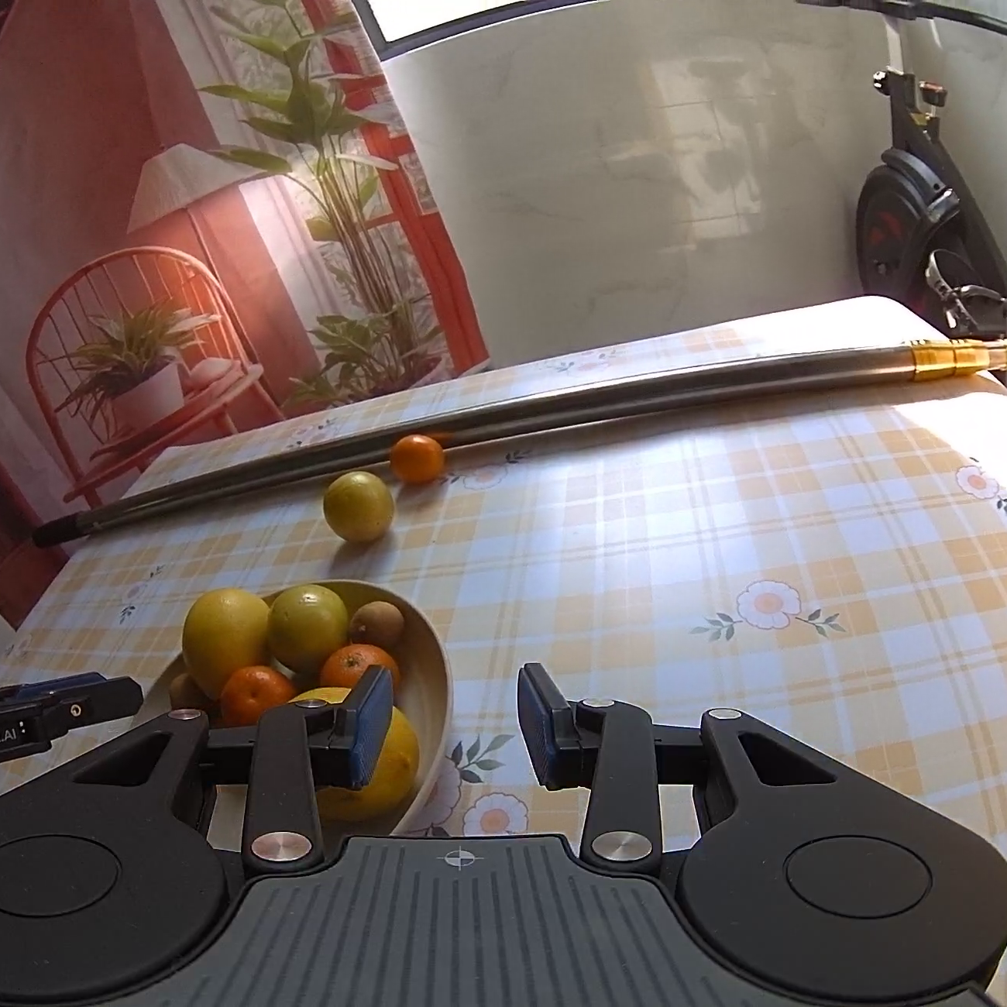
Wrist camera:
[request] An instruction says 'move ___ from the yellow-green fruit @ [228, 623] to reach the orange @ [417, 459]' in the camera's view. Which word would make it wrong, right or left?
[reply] Left
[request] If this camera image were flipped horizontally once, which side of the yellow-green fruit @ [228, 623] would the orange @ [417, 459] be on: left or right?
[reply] Left
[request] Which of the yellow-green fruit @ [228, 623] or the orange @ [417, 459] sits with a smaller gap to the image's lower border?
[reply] The yellow-green fruit
